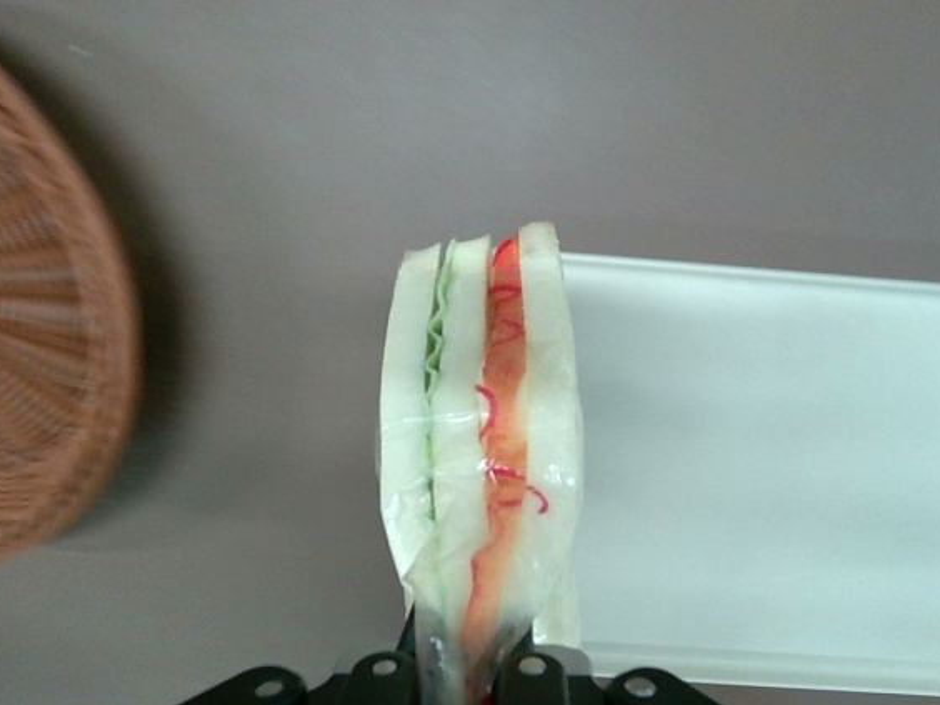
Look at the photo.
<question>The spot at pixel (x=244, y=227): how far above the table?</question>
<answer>0.000 m</answer>
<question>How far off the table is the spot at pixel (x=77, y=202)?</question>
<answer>0.059 m</answer>
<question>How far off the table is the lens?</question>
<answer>0.351 m</answer>
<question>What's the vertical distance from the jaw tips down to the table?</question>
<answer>0.213 m</answer>
